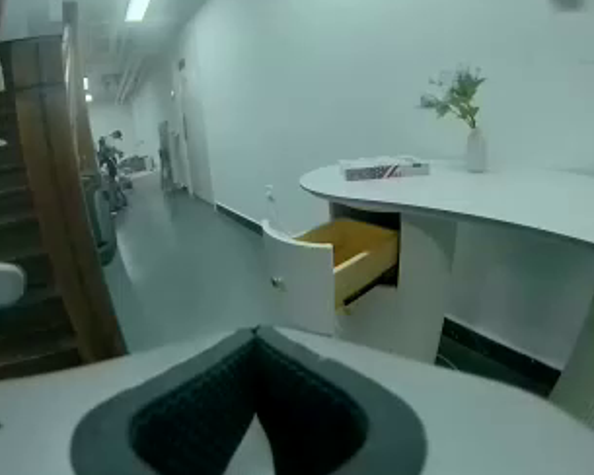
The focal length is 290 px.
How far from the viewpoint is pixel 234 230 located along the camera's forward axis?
2.59 meters

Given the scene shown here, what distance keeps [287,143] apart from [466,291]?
1291 millimetres

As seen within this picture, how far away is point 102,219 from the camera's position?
1970mm

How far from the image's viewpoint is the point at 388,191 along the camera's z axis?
70.3 centimetres

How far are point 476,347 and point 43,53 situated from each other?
6.102 feet

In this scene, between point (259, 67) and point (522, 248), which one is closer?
point (522, 248)

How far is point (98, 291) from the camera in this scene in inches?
34.72

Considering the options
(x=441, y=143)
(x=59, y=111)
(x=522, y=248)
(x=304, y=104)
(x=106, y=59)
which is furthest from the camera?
(x=106, y=59)

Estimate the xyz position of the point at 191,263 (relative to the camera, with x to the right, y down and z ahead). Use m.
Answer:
(-0.745, 0.202, 2.038)

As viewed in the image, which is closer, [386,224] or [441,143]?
[386,224]

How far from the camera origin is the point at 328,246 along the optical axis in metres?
0.60

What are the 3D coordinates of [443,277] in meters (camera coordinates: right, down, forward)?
(0.423, 0.123, 0.838)

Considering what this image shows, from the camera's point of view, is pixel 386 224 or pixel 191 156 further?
pixel 191 156

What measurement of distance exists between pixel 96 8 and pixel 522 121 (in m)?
3.78

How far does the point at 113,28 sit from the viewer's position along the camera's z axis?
262.7cm

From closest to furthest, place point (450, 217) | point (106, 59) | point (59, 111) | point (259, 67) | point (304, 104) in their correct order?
point (450, 217)
point (59, 111)
point (304, 104)
point (259, 67)
point (106, 59)

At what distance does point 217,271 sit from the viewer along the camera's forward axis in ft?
6.35

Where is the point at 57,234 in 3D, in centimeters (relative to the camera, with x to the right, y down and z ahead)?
(-74.5, 1.7, 75.5)

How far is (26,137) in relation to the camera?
24.55 inches

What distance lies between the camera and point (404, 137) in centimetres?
115.1

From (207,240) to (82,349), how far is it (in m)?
1.58

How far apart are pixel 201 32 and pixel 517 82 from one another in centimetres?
282.3

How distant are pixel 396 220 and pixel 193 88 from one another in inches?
117.96
